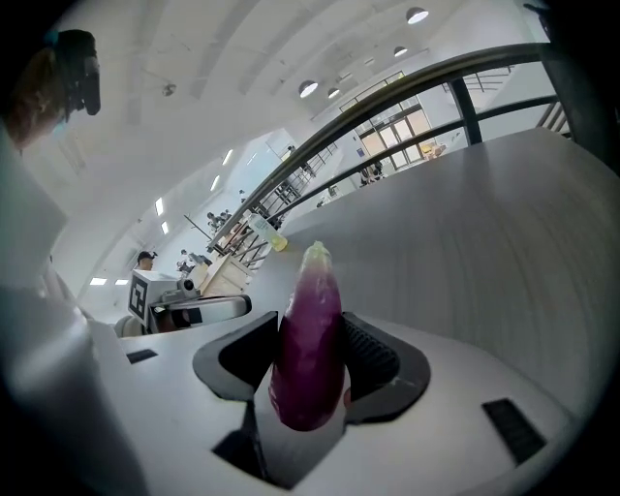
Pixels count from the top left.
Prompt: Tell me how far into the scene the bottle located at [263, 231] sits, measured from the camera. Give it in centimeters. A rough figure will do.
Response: 59

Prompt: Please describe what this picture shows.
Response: A wide-angle view from a gripper shows its black fingers around a purple eggplant at a grey surface, with a dark railing and a bright, spacious interior beyond.

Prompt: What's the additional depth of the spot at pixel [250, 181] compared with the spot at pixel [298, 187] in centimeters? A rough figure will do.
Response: 80

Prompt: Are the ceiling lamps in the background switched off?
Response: No, they are lit.

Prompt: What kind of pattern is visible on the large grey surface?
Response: Faint streaks resembling wood grain

